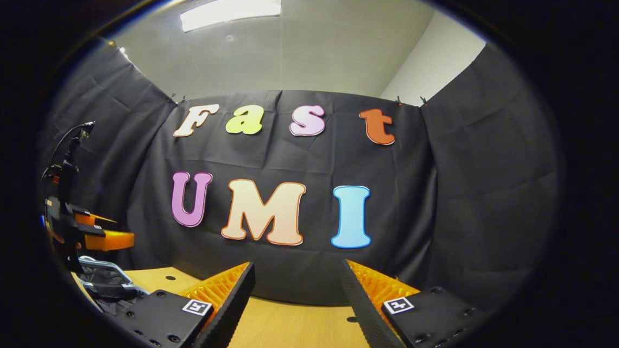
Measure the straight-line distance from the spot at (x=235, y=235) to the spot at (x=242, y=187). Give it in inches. About 10 in, straight-line.
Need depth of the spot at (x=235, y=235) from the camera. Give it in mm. 654 mm.
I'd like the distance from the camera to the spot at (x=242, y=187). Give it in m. Around 0.75 m.
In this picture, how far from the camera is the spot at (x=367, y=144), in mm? 848 mm from the camera.
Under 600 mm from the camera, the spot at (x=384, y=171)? no
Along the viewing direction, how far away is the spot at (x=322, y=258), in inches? Looks like 25 in.
